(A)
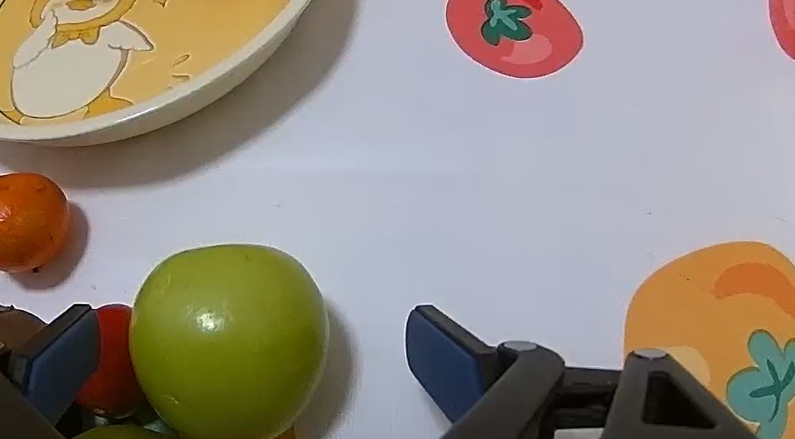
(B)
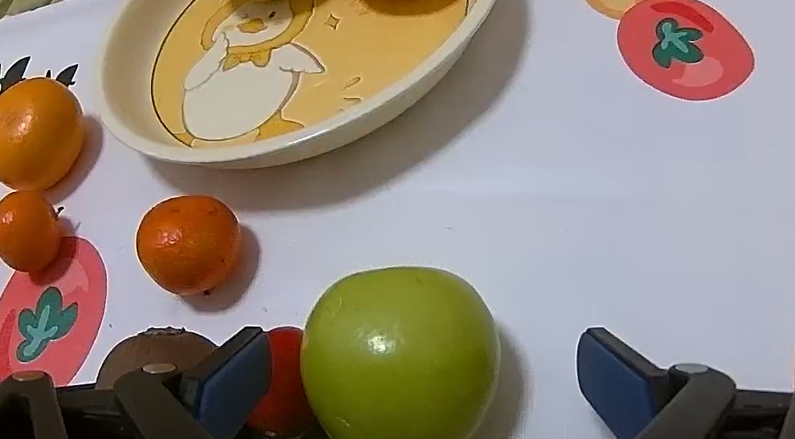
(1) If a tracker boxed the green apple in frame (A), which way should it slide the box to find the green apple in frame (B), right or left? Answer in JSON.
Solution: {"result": "right"}
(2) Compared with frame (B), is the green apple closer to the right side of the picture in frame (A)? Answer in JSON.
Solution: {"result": "no"}
